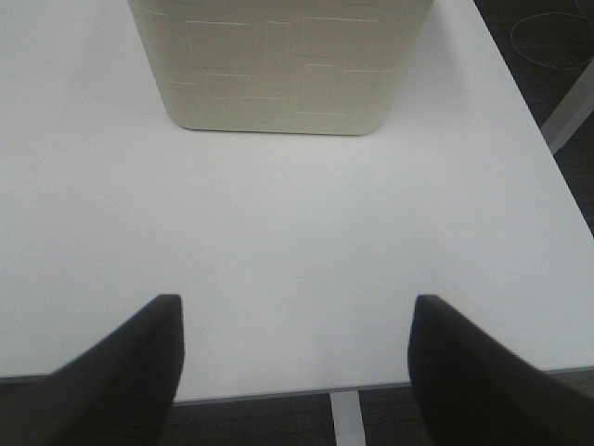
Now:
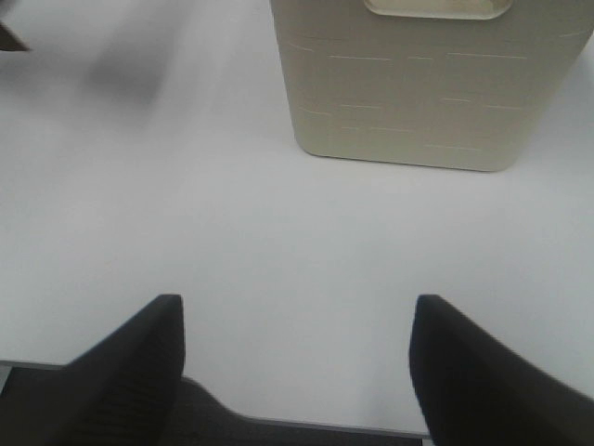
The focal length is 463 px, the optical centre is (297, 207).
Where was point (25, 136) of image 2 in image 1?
out of view
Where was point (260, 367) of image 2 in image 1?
hidden
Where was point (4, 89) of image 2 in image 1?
out of view
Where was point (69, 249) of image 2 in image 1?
out of view
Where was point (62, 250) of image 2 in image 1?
out of view
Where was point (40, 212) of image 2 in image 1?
out of view
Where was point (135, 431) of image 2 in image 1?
on the gripper
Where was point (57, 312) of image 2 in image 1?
out of view
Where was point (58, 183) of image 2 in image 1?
out of view
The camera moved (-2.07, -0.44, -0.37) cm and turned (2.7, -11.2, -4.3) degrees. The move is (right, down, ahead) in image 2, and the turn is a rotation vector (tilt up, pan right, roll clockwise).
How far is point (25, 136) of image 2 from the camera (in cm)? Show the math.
Same point in image 1: out of view, so can't triangulate
Depth ≈ 38.4 cm
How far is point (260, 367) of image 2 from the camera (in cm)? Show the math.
Same point in image 1: hidden, so can't triangulate
Depth ≈ 26.6 cm
